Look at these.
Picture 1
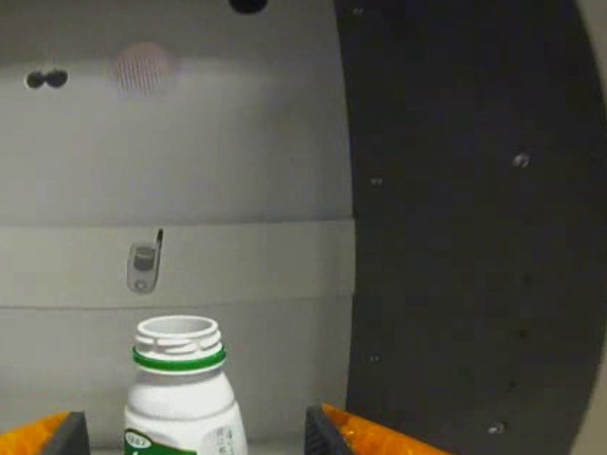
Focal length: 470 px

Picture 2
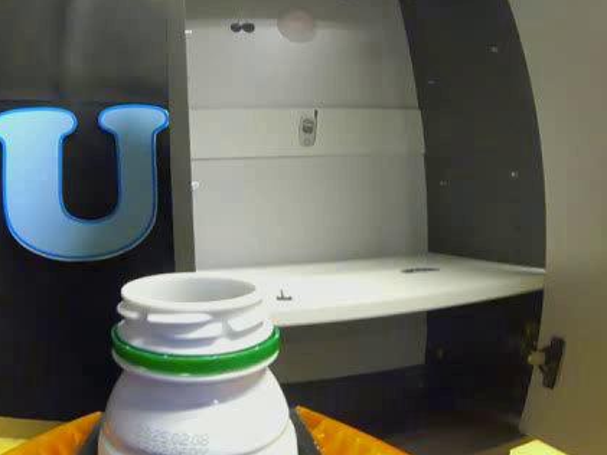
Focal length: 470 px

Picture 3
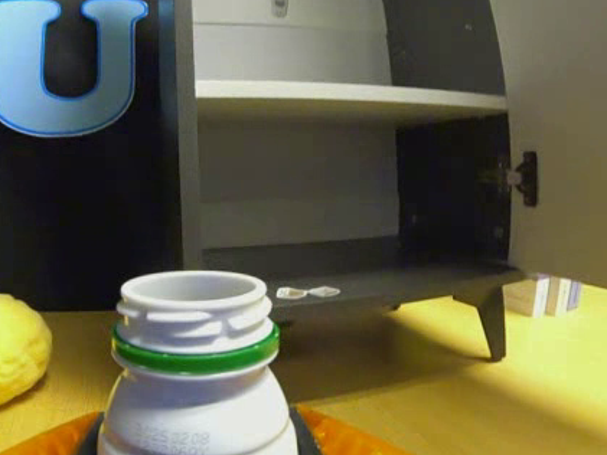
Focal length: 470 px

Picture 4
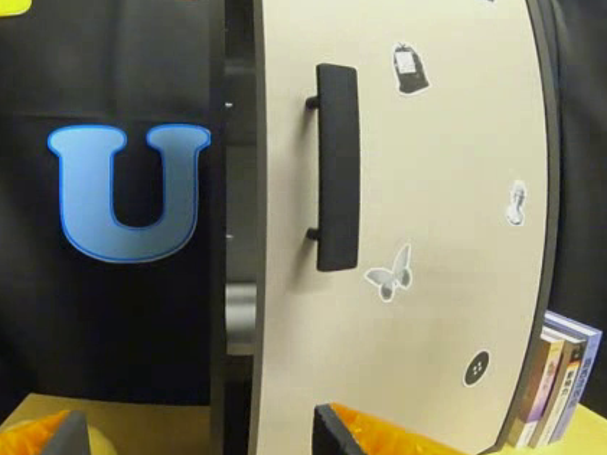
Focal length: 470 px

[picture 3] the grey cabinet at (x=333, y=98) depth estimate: 0.359 m
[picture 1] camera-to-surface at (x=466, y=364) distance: 0.245 m
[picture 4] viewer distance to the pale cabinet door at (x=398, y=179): 0.346 m
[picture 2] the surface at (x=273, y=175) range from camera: 0.619 m
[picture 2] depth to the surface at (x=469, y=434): 0.429 m
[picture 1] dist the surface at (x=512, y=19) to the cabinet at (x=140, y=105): 0.279 m
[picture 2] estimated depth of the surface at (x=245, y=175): 0.609 m
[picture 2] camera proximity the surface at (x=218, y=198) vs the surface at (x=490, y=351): the surface at (x=490, y=351)
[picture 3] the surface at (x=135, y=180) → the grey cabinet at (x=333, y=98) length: 0.467 m
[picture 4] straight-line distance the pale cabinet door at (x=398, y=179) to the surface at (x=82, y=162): 0.651 m
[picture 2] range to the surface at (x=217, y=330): 0.092 m
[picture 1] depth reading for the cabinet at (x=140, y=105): 0.337 m
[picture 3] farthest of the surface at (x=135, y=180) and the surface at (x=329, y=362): the surface at (x=135, y=180)
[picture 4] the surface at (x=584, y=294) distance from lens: 1.136 m
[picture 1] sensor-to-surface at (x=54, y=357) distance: 0.319 m
